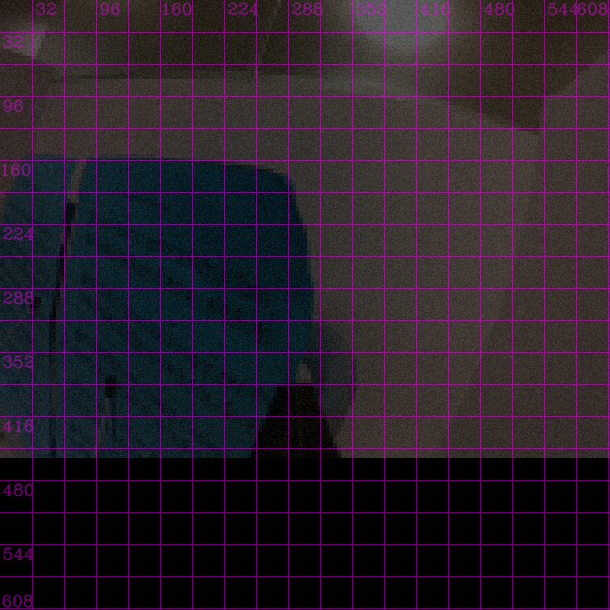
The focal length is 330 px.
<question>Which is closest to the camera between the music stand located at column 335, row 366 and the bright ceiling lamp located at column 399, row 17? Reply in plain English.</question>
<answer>The music stand, I think.</answer>
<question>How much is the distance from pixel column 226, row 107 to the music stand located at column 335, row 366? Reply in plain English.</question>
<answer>Estimated: 50.3 cm.</answer>
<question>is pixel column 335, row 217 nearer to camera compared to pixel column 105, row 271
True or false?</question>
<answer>false</answer>
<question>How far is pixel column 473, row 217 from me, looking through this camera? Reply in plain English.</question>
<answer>Maybe 41.6 cm.</answer>
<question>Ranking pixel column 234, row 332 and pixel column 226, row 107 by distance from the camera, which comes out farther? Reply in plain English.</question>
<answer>Pixel column 226, row 107 sits farther back.</answer>
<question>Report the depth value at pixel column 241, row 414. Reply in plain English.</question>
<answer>It's roughly 11.5 cm from the lens.</answer>
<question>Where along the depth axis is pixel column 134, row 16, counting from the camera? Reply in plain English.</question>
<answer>Roughly 66.6 cm.</answer>
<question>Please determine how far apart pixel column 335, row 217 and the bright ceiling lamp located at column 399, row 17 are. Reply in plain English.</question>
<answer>It comes to 38.3 cm.</answer>
